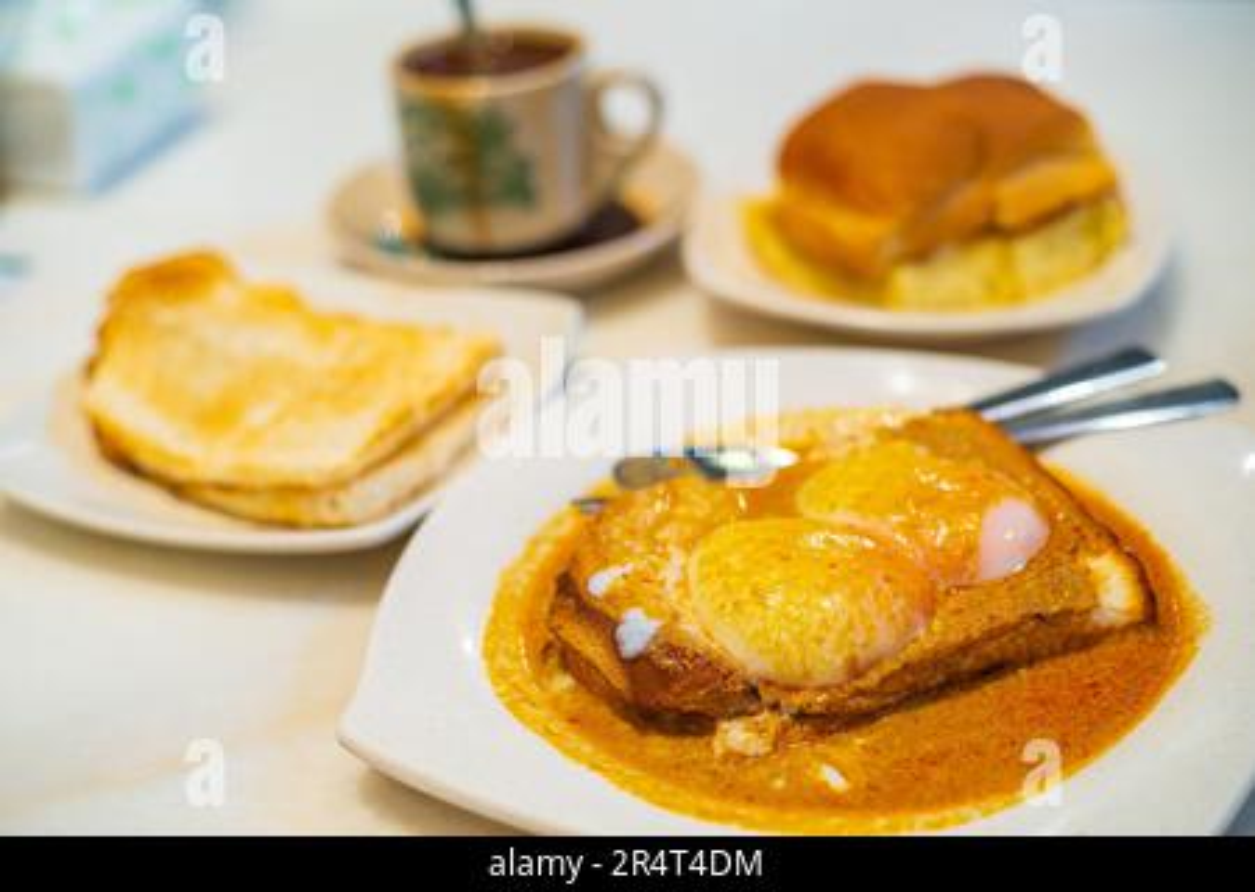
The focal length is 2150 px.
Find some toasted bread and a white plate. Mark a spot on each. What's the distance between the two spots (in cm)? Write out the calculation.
Toasted bread: pixel (924, 662), depth ≈ 53.1 cm
White plate: pixel (1052, 310), depth ≈ 69.2 cm
Offset across the image ≈ 11.6 cm
Depth offset = 69.2 − 53.1 = 16.1 cm
Total distance = √(offset across the image² + depth offset²) = √(11.6² + 16.1²) = 19.8 cm
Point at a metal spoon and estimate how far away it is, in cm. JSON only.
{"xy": [1005, 405], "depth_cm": 62.6}
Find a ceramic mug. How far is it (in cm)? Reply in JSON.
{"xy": [511, 137], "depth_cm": 76.0}
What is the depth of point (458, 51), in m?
0.79
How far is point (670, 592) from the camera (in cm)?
54.6
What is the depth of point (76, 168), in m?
0.89
